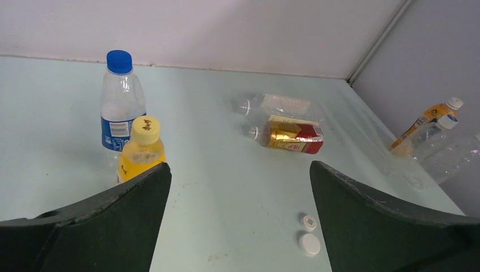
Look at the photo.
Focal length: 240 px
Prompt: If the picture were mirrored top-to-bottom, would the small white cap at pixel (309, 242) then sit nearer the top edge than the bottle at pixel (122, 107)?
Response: Yes

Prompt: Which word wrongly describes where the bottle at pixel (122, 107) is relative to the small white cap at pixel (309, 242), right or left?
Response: Right

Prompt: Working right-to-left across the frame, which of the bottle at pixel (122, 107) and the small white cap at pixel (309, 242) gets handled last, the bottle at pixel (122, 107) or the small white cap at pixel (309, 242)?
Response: The bottle

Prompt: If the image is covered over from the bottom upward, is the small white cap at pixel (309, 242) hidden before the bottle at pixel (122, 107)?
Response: Yes

